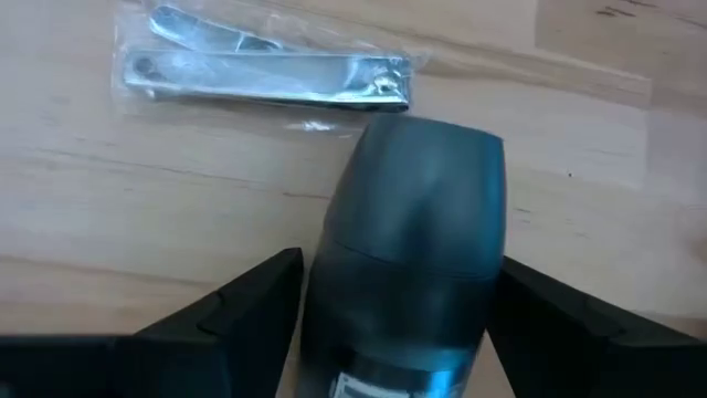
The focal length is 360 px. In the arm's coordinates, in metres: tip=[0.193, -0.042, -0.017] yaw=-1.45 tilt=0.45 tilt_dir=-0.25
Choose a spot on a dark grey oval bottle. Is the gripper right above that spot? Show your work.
Dark grey oval bottle: at (405, 269)
Spot straight below the gripper: (389, 261)
Error right in the image ≈ -0.006 m (measured parallel to the ground, though from here the point appears right of the landing spot)
Error up in the image ≈ 0.003 m
Image right, in the arm's axes = (cos(yaw), sin(yaw)) = (cos(-1.45), sin(-1.45)) = (0.121, -0.993)
Image up, in the arm's axes = (-sin(yaw), cos(yaw)) = (0.993, 0.121)
Move = error right * image right + error up * image up = -0.006 * (0.121, -0.993) + 0.003 * (0.993, 0.121) = (0.002, 0.006) m
Goal = tip + move = (0.193, -0.042) + (0.002, 0.006) = (0.195, -0.036) m
Length of the move = sqrt(0.002^2 + 0.006^2) = 0.006 m
Lined up (within 0.02 m)? 0.006 < 0.02, so yes
